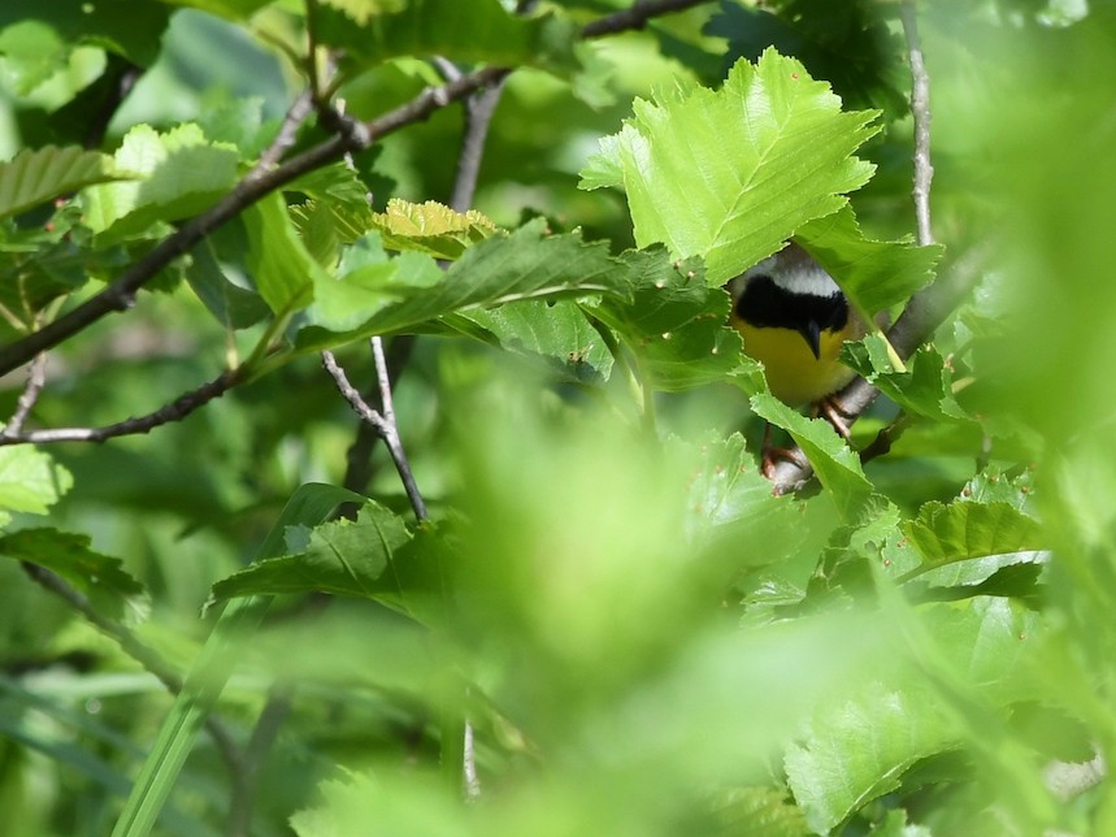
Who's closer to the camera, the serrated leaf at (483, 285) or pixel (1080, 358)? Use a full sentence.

Comparing the serrated leaf at (483, 285) and pixel (1080, 358), the smaller distance from the camera belongs to pixel (1080, 358).

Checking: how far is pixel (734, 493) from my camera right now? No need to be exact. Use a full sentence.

Pixel (734, 493) has a depth from the camera of 716 mm.

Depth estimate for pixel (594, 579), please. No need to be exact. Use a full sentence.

The photo places pixel (594, 579) at a depth of 520 mm.

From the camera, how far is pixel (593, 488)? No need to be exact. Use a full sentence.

The range from the camera to pixel (593, 488) is 519 mm.

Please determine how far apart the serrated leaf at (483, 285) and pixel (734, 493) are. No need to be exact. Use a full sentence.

The straight-line distance between the serrated leaf at (483, 285) and pixel (734, 493) is 98 mm.

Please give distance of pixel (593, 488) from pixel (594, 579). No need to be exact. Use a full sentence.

Taking depth into account, pixel (593, 488) and pixel (594, 579) are 20 mm apart.

